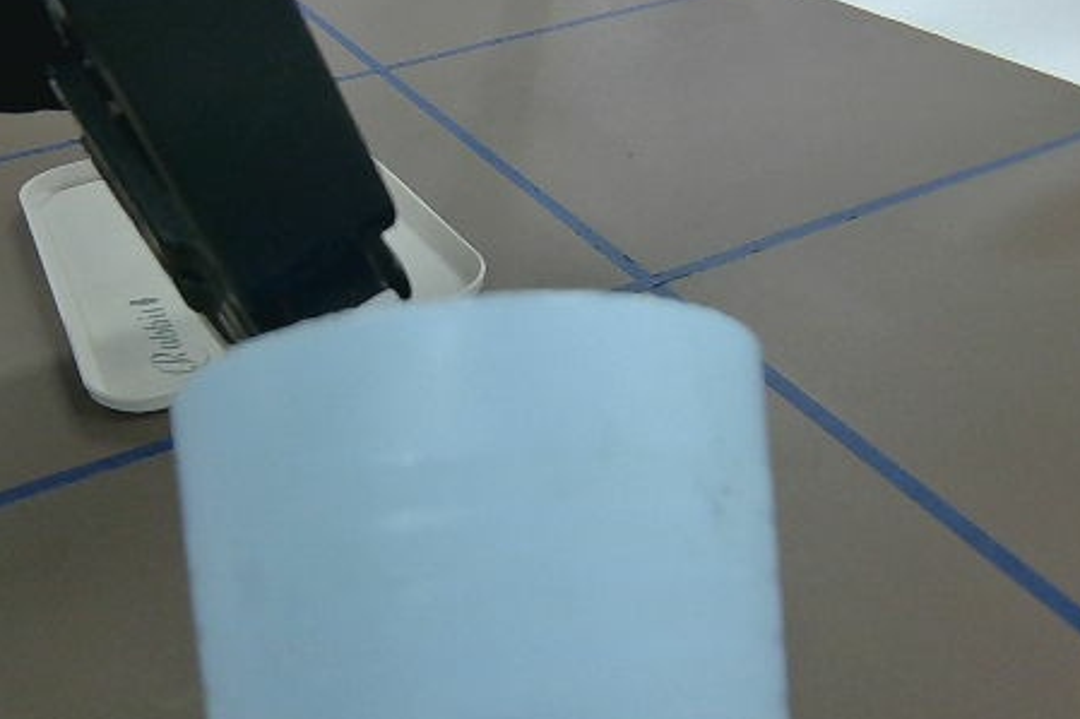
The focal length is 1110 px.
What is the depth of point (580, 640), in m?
0.119
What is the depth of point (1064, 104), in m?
0.764
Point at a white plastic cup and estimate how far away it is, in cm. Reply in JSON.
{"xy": [482, 539], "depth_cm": 12.0}
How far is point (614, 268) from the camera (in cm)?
62.6
